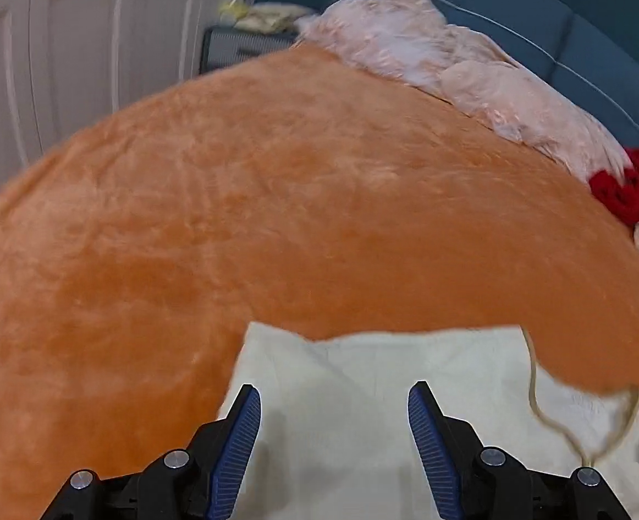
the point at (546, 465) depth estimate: 16.2 cm.
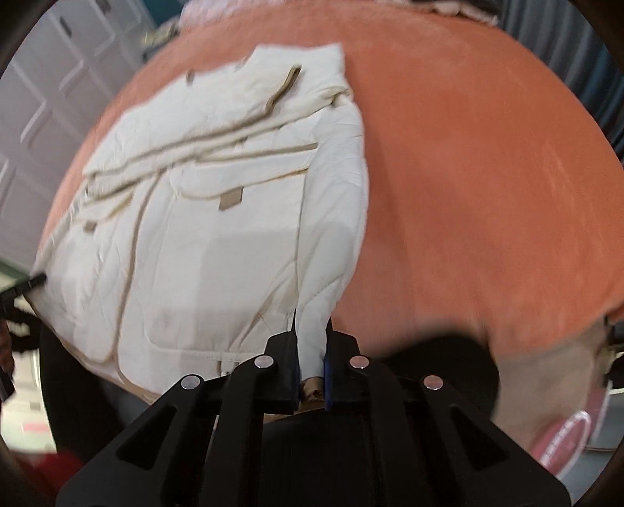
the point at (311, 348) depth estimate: 9.1 cm.
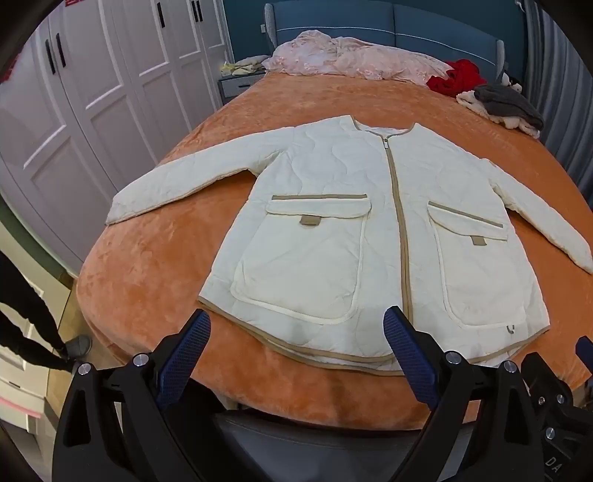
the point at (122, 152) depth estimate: 86.5 cm.
